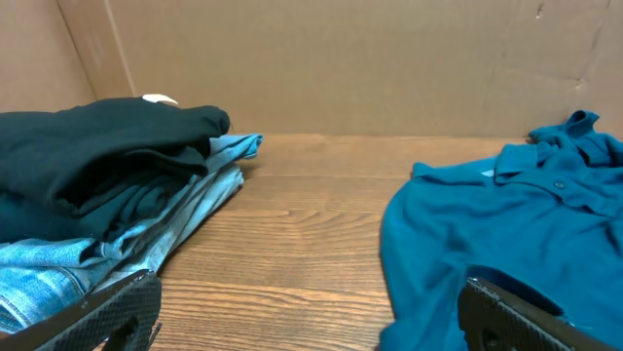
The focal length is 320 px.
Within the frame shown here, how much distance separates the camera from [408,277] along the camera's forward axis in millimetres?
302

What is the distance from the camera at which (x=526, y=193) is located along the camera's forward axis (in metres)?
0.404

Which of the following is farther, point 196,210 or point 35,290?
point 196,210

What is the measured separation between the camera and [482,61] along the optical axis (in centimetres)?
52.7

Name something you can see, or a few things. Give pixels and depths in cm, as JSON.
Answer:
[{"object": "shirt", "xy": [487, 224], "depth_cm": 36.5}]

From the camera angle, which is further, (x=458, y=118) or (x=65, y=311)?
(x=458, y=118)

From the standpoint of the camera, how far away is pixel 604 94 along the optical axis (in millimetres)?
536

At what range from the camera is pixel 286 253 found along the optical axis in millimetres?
341

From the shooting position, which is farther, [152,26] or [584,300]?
[152,26]

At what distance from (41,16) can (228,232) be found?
1.643ft

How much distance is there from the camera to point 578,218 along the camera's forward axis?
367 millimetres

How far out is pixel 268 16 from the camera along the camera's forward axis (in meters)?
0.520

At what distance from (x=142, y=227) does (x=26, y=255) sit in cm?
7.7

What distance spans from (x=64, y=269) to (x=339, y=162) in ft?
1.234

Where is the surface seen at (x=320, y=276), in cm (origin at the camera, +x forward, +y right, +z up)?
(31.3, 0.8, -9.9)

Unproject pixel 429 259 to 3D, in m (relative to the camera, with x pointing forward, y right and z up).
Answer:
(0.323, 0.120, -0.085)

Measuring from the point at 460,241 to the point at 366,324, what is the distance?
0.495ft

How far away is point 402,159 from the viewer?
0.521 m
